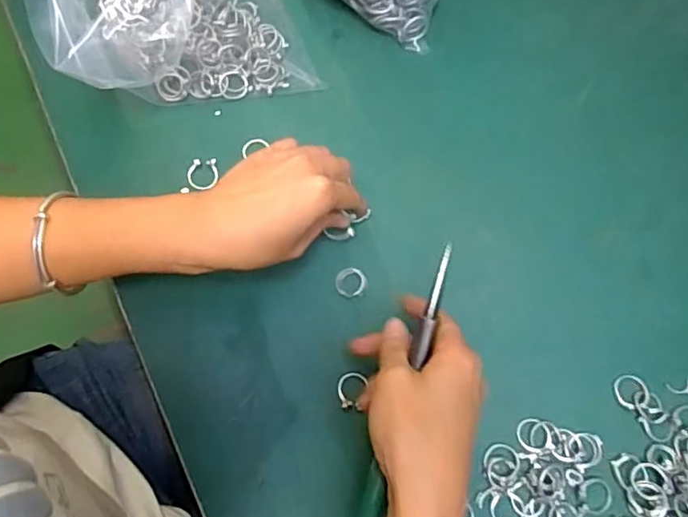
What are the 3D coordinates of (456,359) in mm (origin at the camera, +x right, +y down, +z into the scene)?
(58, 53, 312)

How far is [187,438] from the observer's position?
0.37m

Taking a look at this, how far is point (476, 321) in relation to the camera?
16.48 inches

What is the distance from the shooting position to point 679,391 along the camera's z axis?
422 millimetres

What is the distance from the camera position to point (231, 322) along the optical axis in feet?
1.32

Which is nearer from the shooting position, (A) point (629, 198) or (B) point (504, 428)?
(B) point (504, 428)

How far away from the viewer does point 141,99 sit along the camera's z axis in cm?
43.7

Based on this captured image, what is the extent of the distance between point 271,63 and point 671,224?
0.33 metres

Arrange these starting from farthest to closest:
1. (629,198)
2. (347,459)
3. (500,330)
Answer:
1. (629,198)
2. (500,330)
3. (347,459)

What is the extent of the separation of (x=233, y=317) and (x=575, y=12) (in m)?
0.38

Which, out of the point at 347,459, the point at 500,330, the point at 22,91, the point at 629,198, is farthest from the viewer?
the point at 22,91

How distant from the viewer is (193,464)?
1.214 feet

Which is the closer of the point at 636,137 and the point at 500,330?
the point at 500,330

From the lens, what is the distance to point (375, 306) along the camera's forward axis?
0.41m

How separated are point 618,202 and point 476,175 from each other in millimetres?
110

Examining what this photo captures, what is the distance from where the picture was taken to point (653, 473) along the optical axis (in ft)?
1.31

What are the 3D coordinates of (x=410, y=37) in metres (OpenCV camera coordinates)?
(0.053, -0.182, 0.475)

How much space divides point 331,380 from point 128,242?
6.41 inches

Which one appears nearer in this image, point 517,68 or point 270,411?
point 270,411

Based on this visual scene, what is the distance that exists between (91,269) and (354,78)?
25.7 cm

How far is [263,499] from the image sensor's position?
0.37 m

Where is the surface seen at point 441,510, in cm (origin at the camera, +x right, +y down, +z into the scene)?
(4.3, 11.4, 27.1)

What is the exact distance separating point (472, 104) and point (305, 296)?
8.23 inches
